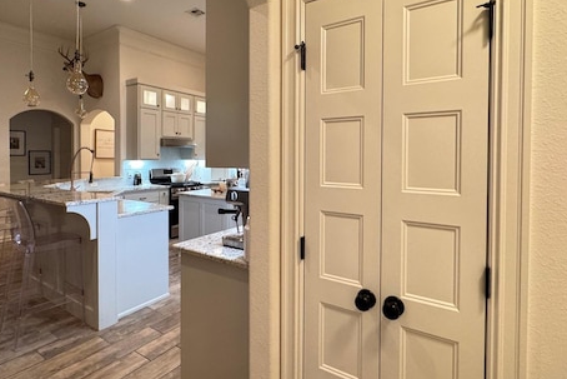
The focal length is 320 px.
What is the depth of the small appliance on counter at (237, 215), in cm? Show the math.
Edge pixels: (234, 186), (234, 249)
True span ≈ 37.9 cm
Span in pixels = 249 − 186 = 63 px
Depth = focal length × true span ÷ span in pixels = 320 × 37.9 ÷ 63 = 192.5 cm
